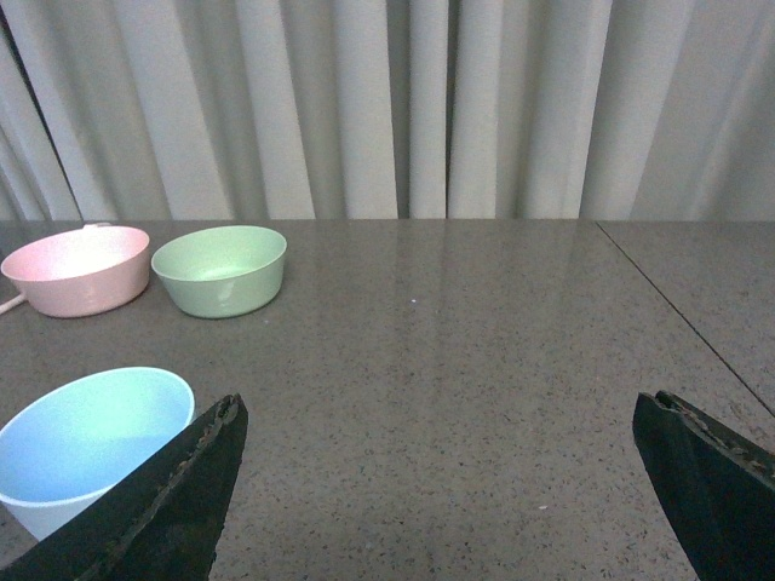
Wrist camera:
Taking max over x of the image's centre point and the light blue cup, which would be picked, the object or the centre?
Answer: the centre
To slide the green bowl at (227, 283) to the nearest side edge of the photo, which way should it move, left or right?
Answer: left
